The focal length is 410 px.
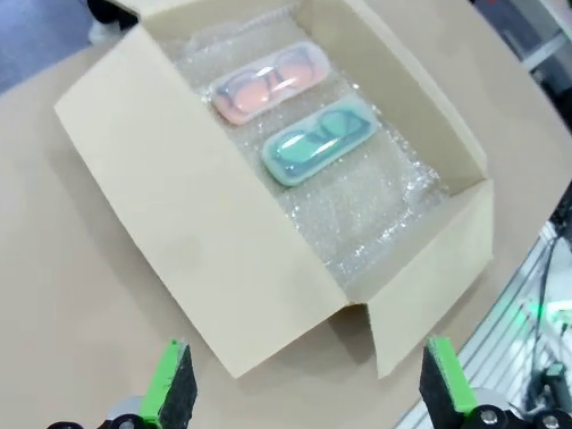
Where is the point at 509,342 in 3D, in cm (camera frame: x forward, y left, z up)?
(71.3, -44.7, -25.1)

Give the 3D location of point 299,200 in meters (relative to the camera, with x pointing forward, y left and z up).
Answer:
(0.466, -0.015, 0.016)

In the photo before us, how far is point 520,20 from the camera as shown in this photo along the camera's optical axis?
2502mm

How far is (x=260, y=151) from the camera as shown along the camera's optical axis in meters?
0.472

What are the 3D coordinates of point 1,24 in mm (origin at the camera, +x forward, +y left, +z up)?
(1317, 1202, 824)

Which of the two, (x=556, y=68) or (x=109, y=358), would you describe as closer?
(x=109, y=358)

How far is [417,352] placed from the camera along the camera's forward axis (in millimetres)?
471

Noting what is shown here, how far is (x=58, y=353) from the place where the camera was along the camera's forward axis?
339 millimetres

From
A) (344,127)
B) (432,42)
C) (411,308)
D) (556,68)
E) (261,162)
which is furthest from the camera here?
(556,68)

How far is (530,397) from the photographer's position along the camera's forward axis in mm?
678

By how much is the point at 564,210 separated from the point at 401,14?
183.3 centimetres

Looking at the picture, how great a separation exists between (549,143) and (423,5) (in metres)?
0.373

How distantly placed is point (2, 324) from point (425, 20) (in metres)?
0.793

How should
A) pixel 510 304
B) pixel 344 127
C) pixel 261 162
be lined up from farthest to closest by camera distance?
pixel 510 304
pixel 344 127
pixel 261 162

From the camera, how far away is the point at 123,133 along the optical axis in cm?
36.9

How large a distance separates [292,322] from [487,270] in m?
0.348

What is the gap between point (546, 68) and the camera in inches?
93.08

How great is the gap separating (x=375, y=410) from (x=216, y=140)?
341 millimetres

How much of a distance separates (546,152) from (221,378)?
714mm

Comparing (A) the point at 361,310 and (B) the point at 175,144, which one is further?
(A) the point at 361,310

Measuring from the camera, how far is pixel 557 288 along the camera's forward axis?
2.453 ft

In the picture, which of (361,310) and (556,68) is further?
(556,68)

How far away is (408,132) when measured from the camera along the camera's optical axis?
52.6 centimetres
